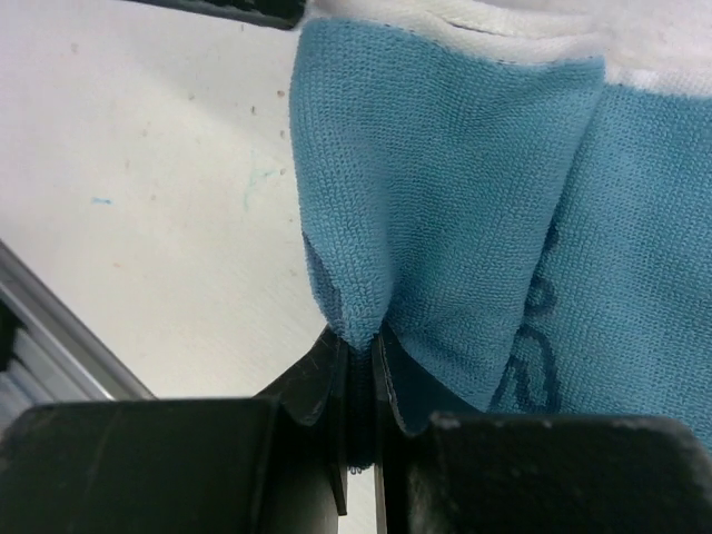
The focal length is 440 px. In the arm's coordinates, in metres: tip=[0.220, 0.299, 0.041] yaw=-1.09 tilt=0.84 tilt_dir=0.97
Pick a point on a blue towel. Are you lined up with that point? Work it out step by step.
Blue towel: pixel (505, 208)
Where the gripper would land if lowered straight down: (397, 307)
Offset right in the image: about 0.045 m
Offset up in the image: about 0.040 m
Image right, in the arm's axes = (cos(yaw), sin(yaw)) = (cos(-1.09), sin(-1.09)) = (0.462, -0.887)
Image up, in the arm's axes = (-sin(yaw), cos(yaw)) = (0.887, 0.462)
Move = offset right * image right + offset up * image up = 0.045 * (0.462, -0.887) + 0.040 * (0.887, 0.462) = (0.056, -0.021) m
New position = tip + move = (0.220, 0.299) + (0.056, -0.021) = (0.276, 0.278) m
Length of the move = sqrt(0.056^2 + (-0.021)^2) = 0.060 m
Lined up (within 0.02 m)? 0.060 >= 0.02, so no
